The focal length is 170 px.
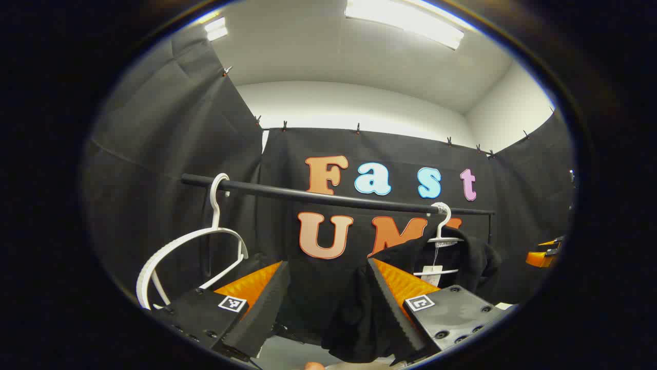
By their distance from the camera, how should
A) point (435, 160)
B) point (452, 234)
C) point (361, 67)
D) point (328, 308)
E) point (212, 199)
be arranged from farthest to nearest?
1. point (361, 67)
2. point (435, 160)
3. point (328, 308)
4. point (452, 234)
5. point (212, 199)

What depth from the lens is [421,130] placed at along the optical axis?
1.84 m

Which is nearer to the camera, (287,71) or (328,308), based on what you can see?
(328,308)

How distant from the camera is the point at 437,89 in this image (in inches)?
68.43

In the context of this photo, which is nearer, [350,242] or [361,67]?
[350,242]

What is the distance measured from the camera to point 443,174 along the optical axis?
3.027ft

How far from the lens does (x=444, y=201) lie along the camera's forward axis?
0.85m

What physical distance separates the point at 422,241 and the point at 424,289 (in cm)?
25.3

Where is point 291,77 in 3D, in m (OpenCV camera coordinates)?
(-0.609, -2.065, 2.101)

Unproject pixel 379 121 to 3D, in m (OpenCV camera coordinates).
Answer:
(0.647, -0.952, 1.860)

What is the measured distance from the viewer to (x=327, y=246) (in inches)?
32.81

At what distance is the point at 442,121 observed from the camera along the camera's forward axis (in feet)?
6.22

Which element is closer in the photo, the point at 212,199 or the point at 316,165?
the point at 212,199

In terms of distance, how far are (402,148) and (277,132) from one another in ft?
3.17

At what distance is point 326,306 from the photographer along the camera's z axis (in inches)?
29.45

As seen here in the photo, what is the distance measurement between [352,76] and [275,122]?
1693mm

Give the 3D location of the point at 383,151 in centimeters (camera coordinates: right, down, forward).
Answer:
(38.2, -27.6, 106.1)

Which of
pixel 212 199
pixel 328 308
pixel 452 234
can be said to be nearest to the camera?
pixel 212 199

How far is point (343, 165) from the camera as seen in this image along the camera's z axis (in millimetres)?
1019

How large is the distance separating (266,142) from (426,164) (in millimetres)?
1200

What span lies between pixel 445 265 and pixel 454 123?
9.139 feet

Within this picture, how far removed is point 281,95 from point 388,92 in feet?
5.30

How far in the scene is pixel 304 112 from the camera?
188.4 centimetres
